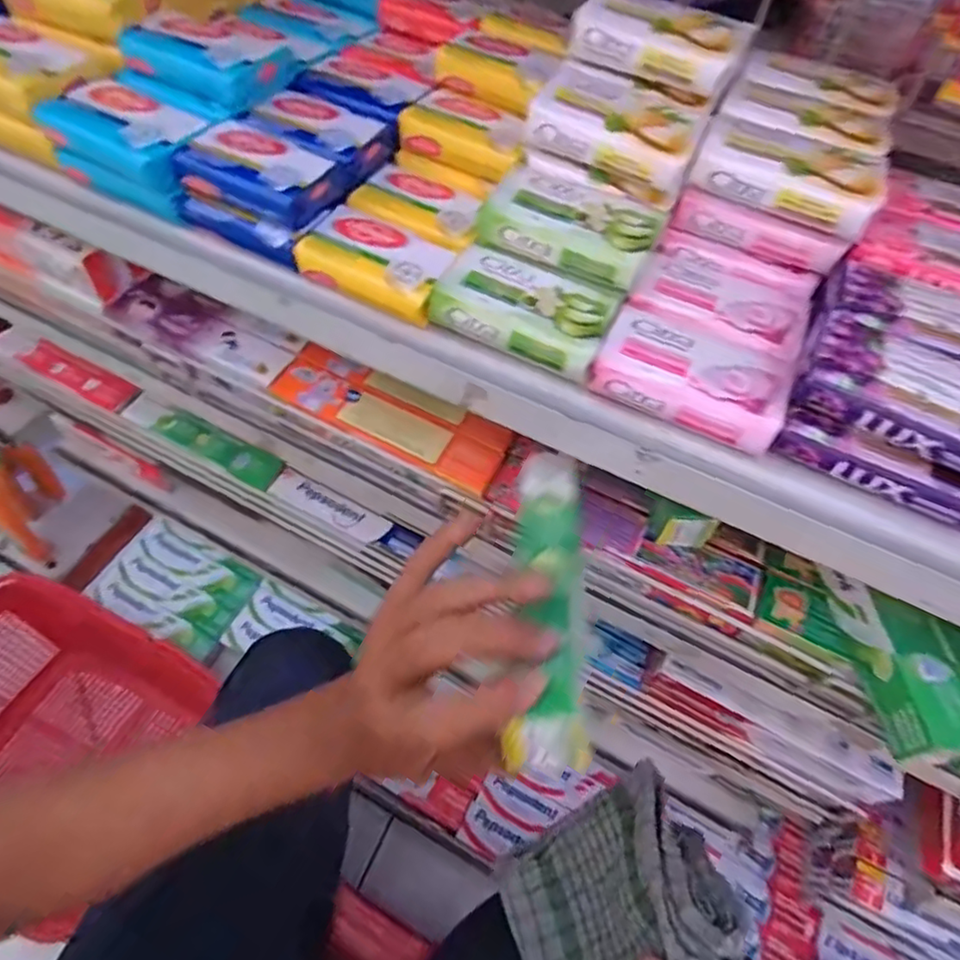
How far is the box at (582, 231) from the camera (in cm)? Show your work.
Edges: (492, 191), (651, 249)
True size ≈ 8.3 cm
Size in pixels = √((651 − 492)² + (249 − 191)²) = 169 px
Focal length ≈ 630 px
Depth = focal length × true size / size in pixels = 630 × 8.3 / 169 = 30.9 cm
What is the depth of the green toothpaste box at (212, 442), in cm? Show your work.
Edges: (129, 404), (275, 480)
True size ≈ 15.1 cm
Size in pixels = √((275 − 129)² + (480 − 404)²) = 165 px
Depth = focal length × true size / size in pixels = 630 × 15.1 / 165 = 57.7 cm
